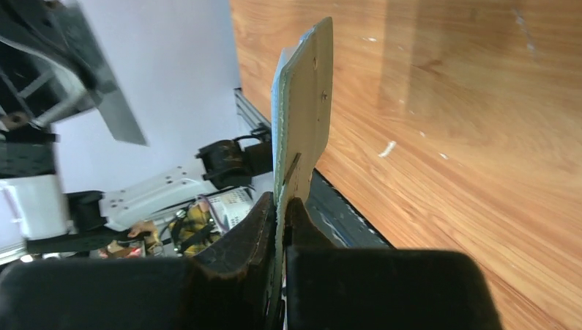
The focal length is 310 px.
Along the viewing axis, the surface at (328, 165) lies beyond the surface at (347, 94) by 10cm.
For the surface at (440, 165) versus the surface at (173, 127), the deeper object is the surface at (173, 127).
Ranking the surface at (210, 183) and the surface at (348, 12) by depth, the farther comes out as the surface at (210, 183).
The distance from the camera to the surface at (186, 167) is 58cm.
